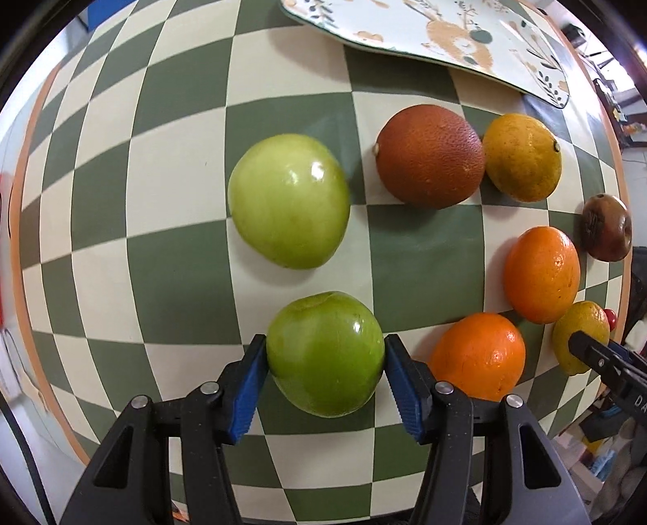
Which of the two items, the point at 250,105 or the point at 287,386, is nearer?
the point at 287,386

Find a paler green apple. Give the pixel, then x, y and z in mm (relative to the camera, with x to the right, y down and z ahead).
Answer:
(288, 200), at (-13, -24, 92)

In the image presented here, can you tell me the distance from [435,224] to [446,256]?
0.018m

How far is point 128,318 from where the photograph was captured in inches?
4.78

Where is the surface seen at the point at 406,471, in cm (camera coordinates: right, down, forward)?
(6.4, 16.0, 13.4)

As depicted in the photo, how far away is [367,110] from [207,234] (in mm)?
108

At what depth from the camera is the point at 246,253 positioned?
4.75 inches

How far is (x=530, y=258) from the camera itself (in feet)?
0.328

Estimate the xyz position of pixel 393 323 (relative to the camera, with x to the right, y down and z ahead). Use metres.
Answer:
(0.037, 0.032, 0.125)

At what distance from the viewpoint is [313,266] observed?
0.111m

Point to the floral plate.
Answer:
[445, 33]

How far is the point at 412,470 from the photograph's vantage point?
0.440 feet

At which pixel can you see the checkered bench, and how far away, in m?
(180, 168), 0.116 m

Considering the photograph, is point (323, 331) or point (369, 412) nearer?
point (323, 331)

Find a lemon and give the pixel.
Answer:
[523, 158]

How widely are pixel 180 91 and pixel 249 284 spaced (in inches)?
5.23

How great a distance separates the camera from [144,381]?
125 mm

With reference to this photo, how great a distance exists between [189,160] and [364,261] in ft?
0.362

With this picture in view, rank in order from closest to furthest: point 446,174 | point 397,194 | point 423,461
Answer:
point 446,174, point 397,194, point 423,461

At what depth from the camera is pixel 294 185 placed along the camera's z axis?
0.302 feet

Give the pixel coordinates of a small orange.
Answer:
(478,355)

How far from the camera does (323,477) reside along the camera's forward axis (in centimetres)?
13.3
